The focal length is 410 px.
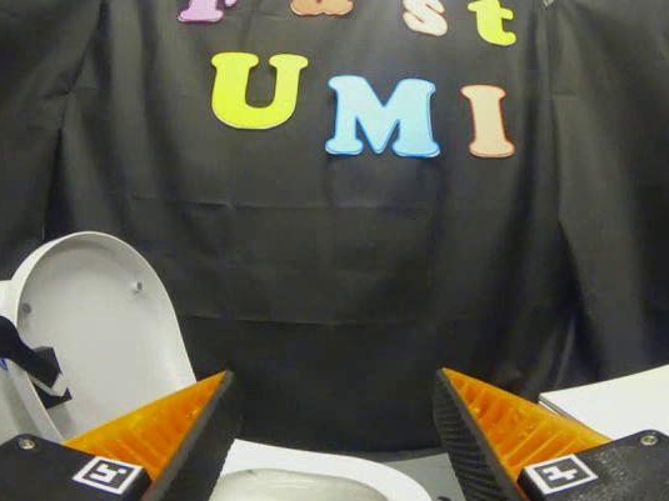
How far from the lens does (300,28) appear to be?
1.28 metres

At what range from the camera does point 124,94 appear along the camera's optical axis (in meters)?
1.15

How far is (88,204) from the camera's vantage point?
3.673ft

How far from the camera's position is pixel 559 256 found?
115.3 cm

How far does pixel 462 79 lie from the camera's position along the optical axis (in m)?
1.28

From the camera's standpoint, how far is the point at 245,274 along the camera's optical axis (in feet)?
3.83

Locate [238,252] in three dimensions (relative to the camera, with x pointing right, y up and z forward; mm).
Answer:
(-280, -12, 1172)

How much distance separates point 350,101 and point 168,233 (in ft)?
2.46

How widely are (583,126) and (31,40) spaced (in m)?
1.84

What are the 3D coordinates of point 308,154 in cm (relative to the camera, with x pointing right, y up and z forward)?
(-8.2, 33.6, 121.9)

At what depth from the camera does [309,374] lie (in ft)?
3.79

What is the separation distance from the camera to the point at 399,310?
3.894ft

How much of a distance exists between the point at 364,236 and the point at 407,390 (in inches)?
21.82

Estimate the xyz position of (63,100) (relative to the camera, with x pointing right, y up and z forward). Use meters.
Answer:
(-0.948, 0.556, 1.097)

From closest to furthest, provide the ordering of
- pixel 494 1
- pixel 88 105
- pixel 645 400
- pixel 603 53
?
1. pixel 645 400
2. pixel 603 53
3. pixel 88 105
4. pixel 494 1

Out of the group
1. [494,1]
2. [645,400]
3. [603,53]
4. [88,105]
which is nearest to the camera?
[645,400]

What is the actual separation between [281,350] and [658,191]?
1139 millimetres

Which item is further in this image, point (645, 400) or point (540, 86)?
point (540, 86)

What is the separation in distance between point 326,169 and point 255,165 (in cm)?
21.9

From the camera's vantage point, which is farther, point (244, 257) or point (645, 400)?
point (244, 257)

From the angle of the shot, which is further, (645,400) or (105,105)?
(105,105)

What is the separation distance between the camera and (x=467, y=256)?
3.987 ft

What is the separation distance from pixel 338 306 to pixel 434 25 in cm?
123.2
